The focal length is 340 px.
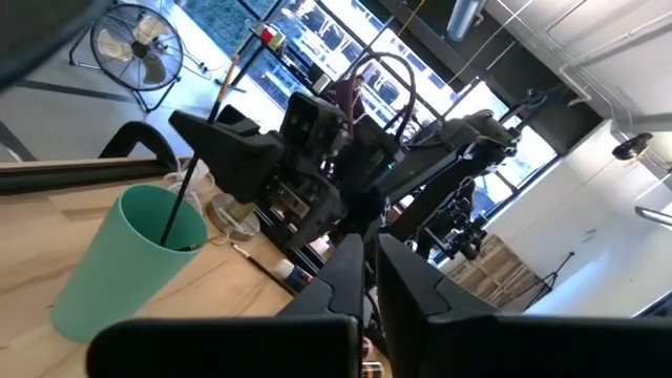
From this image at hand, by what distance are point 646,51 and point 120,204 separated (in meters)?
3.965

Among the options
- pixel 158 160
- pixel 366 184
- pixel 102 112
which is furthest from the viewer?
pixel 102 112

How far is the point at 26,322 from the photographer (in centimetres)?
26.8

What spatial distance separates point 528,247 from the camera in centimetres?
370.1

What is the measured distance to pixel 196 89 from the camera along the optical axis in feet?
11.269

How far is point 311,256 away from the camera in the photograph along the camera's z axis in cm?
68.8

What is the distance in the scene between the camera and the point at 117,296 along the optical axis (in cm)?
26.4

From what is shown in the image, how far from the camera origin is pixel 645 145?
3.456 meters

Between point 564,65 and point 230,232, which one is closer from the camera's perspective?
point 230,232

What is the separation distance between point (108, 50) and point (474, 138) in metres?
2.677

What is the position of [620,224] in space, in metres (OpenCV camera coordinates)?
(2.924, 0.332, 3.489)

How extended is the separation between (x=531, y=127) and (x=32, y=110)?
14.372ft

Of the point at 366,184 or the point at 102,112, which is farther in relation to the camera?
the point at 102,112

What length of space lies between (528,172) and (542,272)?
43.47 inches

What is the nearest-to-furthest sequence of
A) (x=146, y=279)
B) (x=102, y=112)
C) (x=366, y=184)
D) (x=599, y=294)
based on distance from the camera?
(x=146, y=279), (x=366, y=184), (x=102, y=112), (x=599, y=294)

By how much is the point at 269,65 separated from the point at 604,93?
3633 millimetres

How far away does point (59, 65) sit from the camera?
205.4 centimetres

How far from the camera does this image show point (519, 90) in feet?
12.578

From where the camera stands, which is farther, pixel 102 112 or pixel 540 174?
pixel 540 174

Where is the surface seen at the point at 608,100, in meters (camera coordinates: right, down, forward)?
(2.831, -0.963, 3.522)

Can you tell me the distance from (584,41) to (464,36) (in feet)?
3.693

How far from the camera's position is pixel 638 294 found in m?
3.309

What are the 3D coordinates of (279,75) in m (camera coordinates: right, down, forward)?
(-0.674, -1.352, 3.921)
